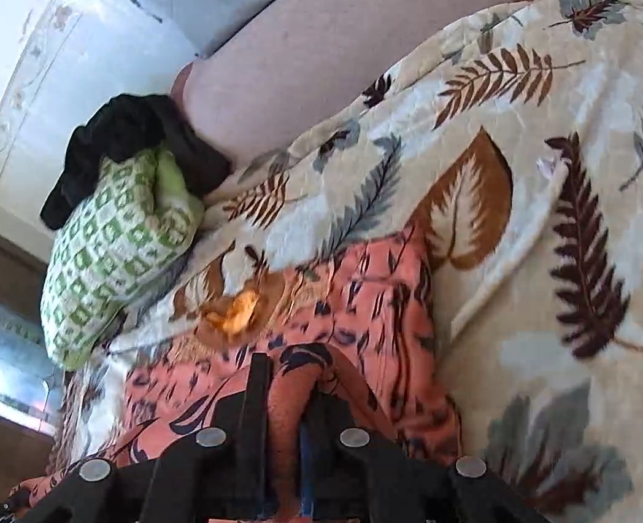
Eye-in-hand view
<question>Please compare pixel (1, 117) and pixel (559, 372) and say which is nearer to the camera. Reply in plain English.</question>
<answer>Between pixel (1, 117) and pixel (559, 372), the one more in the foreground is pixel (559, 372).</answer>
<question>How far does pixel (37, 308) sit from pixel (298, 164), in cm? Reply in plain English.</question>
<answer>In the real scene, pixel (298, 164) and pixel (37, 308) are separated by 111.6 centimeters, point to point.</answer>
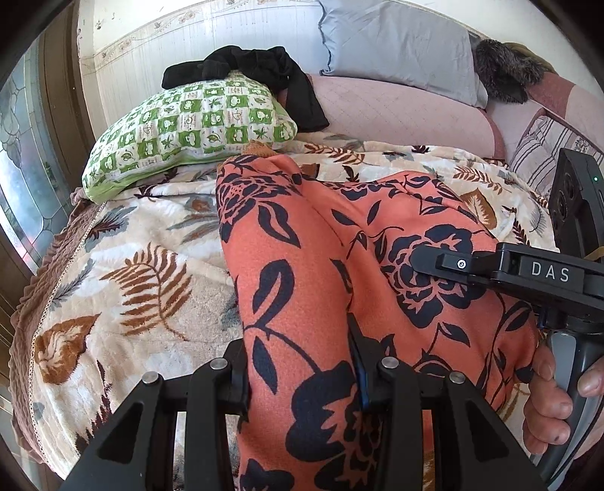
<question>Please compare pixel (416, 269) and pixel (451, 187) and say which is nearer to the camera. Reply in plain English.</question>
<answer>Between pixel (416, 269) and pixel (451, 187), the one more in the foreground is pixel (416, 269).</answer>
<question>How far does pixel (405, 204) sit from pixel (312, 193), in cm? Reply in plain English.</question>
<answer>In the real scene, pixel (312, 193) and pixel (405, 204) are separated by 8.2 centimeters, point to point.</answer>
